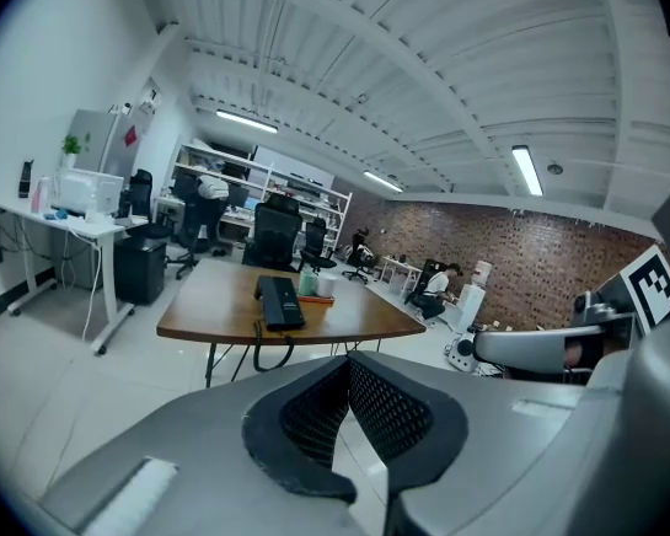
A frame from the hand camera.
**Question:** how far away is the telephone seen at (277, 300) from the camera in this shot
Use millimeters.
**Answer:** 524

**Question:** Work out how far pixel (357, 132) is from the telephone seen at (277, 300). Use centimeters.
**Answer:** 332.8

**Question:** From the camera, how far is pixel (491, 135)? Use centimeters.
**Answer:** 148.2

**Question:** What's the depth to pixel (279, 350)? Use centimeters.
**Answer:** 133.1

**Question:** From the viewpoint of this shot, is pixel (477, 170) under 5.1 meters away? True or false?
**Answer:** True.

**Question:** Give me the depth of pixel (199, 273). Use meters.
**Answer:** 0.628

